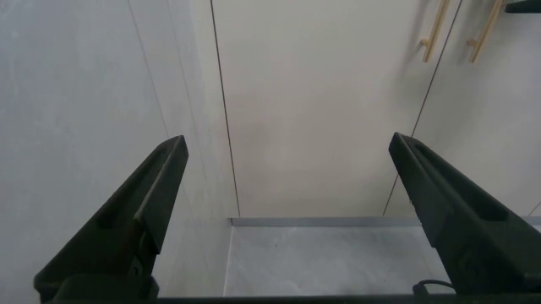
1. quick check: the surface at [204, 50] or the surface at [349, 149] closer to cam?
Closer: the surface at [204, 50]
2. Which is nearest the camera out of the surface at [248, 203] and the surface at [155, 88]?
The surface at [155, 88] is closer.
3. Along the viewing direction, how far away is the surface at [103, 37]?
Around 20.9 cm.
